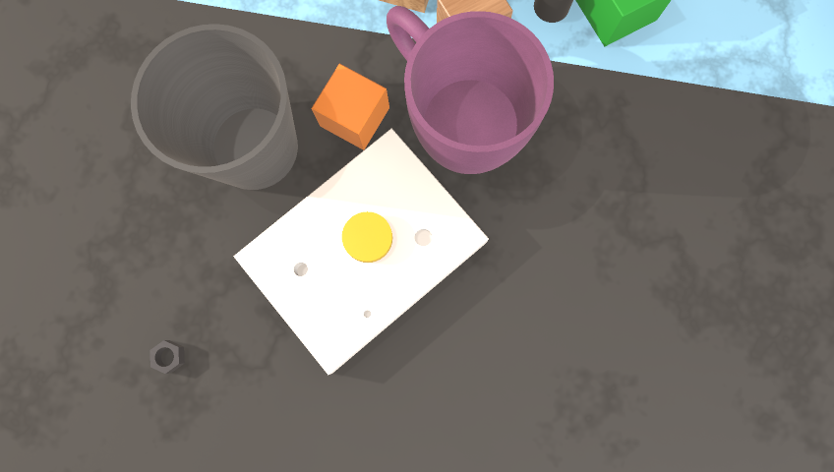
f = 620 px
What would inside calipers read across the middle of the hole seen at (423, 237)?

around 1 cm

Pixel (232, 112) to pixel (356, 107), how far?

around 8 cm

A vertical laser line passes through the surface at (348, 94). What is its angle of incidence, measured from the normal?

around 0°

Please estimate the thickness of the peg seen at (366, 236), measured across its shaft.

around 3 cm

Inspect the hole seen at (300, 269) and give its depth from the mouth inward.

around 1 cm

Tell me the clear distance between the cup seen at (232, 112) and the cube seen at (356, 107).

around 1 cm

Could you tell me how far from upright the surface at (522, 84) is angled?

around 7°

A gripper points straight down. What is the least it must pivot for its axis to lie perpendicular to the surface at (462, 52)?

around 84°

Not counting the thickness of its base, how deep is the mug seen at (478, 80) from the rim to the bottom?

around 6 cm

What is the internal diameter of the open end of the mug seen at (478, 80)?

around 7 cm

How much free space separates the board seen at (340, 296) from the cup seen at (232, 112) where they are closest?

around 2 cm

